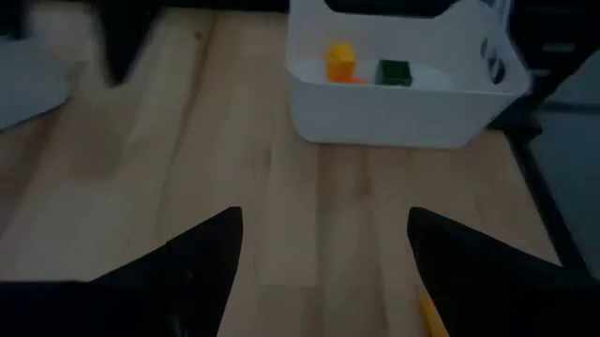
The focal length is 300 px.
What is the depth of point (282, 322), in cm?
20.7
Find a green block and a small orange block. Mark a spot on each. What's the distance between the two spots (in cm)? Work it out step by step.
Green block: pixel (392, 69), depth ≈ 31.3 cm
Small orange block: pixel (340, 56), depth ≈ 30.6 cm
Offset across the image ≈ 5.5 cm
Depth offset = 31.3 - 30.6 = 0.7 cm
Distance = √(offset across the image² + depth offset²) = √(5.5² + 0.7²) = 5.5 cm
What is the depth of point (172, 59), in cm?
34.4
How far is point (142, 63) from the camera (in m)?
0.34
